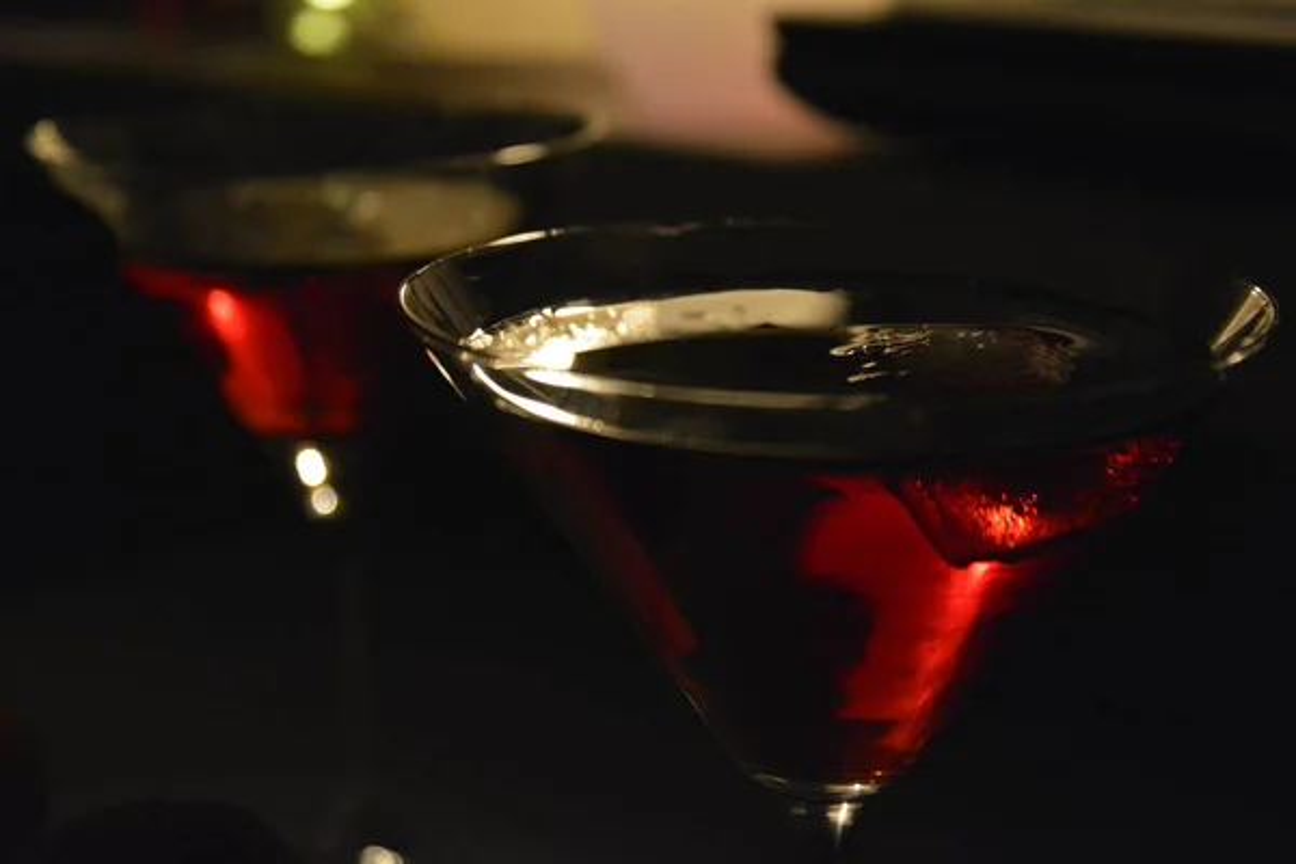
Determine the length of the glass rim at 487,158. Tell me briefly.
10.6 centimeters end to end.
Of the glass rim at 487,158 and the martini glass at 824,456, which sits deeper in the scene? Tell me briefly.
The glass rim, it's more distant.
How wide must the gripper open to fit around the martini glass at 824,456? Tell me briefly.
Around 9.4 centimeters, I'd say.
